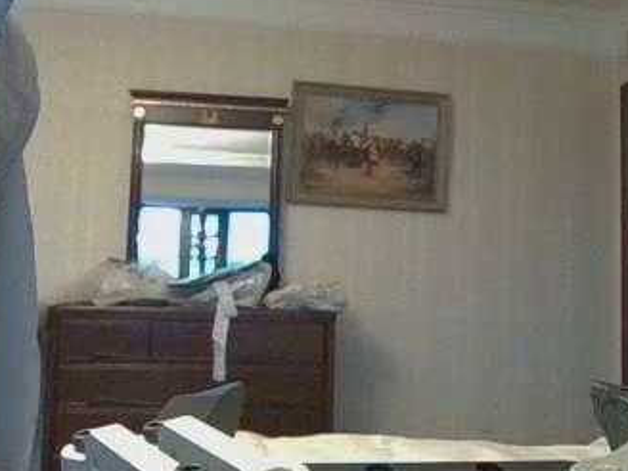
Operator: Quick one: depth of the point at [496, 330]?
Options: 4.0 feet | 7.1 feet | 12.6 feet | 22.3 feet
Robot: 12.6 feet
Operator: Quick one: depth of the point at [194, 362]?
Options: 10.5 feet | 6.7 feet | 4.3 feet | 16.4 feet
Robot: 10.5 feet
Operator: Quick one: depth of the point at [598, 2]?
Options: 5.3 feet | 8.2 feet | 12.7 feet | 19.6 feet
Robot: 12.7 feet
